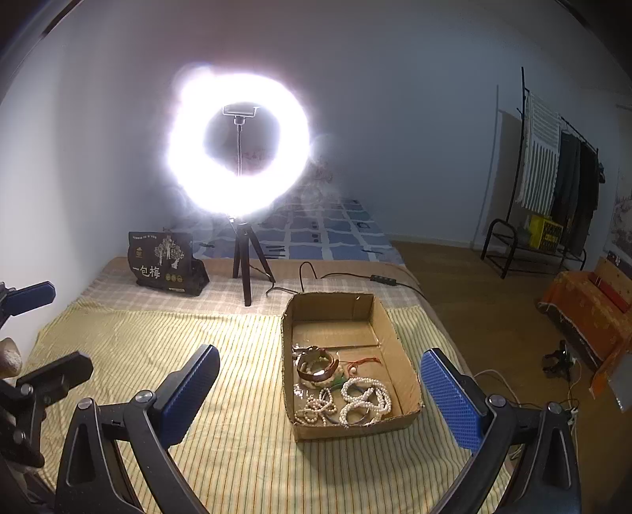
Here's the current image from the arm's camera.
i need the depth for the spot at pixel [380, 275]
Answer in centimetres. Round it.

67 cm.

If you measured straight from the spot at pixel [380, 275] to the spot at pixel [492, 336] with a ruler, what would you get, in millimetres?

780 mm.

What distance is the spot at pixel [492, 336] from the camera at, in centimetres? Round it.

93 cm.

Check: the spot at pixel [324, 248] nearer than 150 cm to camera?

Yes.

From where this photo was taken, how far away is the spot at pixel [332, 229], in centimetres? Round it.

105 cm.

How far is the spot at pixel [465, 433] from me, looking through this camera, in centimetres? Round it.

6 cm.

